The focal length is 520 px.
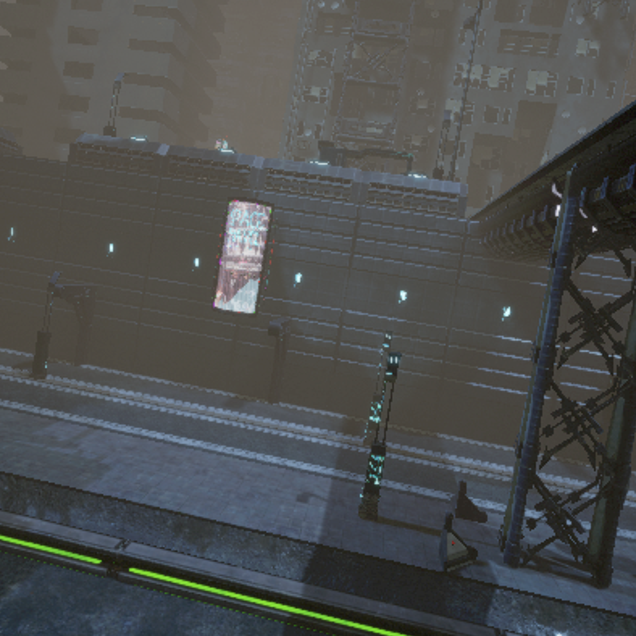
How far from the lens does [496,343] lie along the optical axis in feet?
94.0

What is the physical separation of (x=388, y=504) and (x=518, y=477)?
16.4 ft

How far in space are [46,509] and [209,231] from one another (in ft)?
59.5

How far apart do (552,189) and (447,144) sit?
2774cm

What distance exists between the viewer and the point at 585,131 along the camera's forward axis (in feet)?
133

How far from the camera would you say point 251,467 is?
66.0 ft

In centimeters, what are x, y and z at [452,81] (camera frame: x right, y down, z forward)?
(1100, -1941, 4142)

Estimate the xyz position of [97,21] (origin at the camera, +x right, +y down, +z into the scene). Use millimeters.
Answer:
(-19661, -26511, 44254)

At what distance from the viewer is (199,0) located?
48.0 meters

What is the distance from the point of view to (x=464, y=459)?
1006 inches

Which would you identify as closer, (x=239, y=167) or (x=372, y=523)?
(x=372, y=523)

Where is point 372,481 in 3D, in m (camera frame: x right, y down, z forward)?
(1.79, 5.40, 17.59)

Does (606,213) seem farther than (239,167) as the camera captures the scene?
No

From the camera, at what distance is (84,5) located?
44.9 metres

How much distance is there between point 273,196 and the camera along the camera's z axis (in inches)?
1159

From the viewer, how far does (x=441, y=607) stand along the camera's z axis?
14.6 meters

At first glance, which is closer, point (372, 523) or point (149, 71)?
point (372, 523)

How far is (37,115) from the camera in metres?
45.5

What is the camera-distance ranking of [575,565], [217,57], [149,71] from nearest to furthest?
1. [575,565]
2. [149,71]
3. [217,57]

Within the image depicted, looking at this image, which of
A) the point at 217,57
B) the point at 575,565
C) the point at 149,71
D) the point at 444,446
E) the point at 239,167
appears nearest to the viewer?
the point at 575,565

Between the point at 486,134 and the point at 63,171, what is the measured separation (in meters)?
31.8

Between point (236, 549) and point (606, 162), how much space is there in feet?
47.1

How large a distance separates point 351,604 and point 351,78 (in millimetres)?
37018
